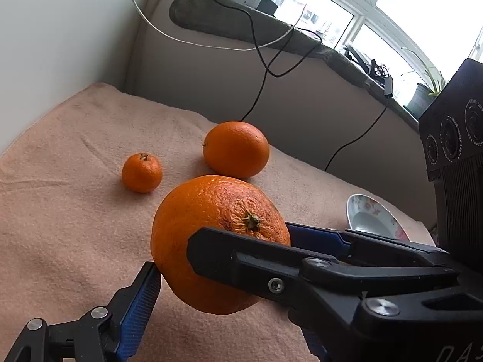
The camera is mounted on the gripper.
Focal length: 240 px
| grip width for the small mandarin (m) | 0.037 |
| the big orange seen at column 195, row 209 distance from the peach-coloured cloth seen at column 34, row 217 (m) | 0.142 |
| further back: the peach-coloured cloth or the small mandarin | small mandarin |
